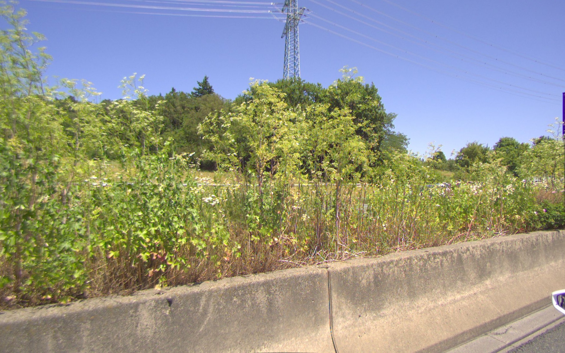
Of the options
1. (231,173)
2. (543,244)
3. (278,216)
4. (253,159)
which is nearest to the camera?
(253,159)

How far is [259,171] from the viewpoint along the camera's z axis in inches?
112

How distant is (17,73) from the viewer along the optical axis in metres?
2.03

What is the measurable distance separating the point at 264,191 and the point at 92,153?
148cm

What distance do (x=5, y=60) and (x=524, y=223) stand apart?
601 cm

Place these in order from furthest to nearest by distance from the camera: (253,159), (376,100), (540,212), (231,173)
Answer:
(540,212) → (231,173) → (376,100) → (253,159)

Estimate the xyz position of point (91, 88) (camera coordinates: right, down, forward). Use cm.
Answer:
(-139, -62, 209)

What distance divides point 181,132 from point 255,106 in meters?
66.8

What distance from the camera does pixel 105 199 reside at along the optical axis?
1882 millimetres

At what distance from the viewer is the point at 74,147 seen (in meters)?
2.09

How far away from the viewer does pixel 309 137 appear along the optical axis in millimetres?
3017

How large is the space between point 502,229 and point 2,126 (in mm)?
5632

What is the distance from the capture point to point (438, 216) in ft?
14.3

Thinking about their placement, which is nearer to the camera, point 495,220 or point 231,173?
point 231,173

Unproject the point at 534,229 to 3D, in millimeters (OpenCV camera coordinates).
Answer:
(3757, 726, 4352)

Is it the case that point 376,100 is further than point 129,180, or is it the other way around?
point 376,100

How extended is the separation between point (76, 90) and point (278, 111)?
5.54ft

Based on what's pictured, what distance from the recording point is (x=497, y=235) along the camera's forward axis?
151 inches

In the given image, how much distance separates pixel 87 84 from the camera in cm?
214

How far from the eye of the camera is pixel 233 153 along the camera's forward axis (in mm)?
3184

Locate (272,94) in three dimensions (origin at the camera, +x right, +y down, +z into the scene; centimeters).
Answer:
(-10, -72, 256)

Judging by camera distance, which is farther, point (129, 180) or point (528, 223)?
point (528, 223)

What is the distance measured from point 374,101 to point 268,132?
1068 mm
